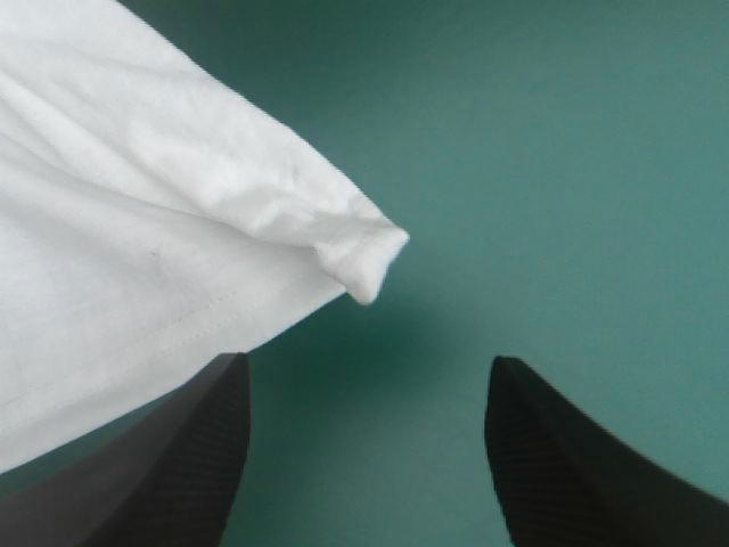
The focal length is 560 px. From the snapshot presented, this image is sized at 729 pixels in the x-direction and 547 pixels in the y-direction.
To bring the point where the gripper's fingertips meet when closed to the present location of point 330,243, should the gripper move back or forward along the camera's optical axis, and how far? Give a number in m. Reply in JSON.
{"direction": "forward", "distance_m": 0.048}

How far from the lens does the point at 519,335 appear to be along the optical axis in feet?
0.63

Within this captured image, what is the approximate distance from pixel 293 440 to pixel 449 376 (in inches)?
2.19

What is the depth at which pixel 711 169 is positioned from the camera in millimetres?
201

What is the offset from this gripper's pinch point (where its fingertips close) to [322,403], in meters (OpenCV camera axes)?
(-0.015, 0.020, 0.064)

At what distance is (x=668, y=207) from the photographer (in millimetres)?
199

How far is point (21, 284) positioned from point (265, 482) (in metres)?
0.10

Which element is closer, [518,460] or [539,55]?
[518,460]

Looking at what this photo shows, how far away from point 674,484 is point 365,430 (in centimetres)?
12.3

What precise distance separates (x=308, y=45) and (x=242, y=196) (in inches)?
2.25

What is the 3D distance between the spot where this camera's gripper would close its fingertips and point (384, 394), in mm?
68

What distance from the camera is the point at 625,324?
196 mm

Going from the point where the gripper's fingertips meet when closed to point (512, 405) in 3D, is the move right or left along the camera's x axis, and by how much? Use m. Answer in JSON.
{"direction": "right", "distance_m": 0.026}

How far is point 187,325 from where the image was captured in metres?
0.18

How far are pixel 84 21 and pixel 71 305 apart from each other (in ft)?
0.29

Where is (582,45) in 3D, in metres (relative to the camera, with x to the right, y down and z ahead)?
(0.077, -0.071, 0.199)

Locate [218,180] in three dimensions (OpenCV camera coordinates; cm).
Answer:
(-4.5, -2.0, 17.4)

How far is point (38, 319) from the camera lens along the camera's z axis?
17.0 cm

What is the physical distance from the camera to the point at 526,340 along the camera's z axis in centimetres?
19.3

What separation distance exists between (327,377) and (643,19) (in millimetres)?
167

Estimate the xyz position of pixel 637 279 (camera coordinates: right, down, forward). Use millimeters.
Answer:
(95, 11, 197)

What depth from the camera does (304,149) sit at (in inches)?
7.00

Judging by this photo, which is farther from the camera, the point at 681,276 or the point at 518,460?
the point at 681,276

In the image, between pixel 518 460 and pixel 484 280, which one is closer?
pixel 518 460

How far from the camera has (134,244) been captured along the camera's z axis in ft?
0.57
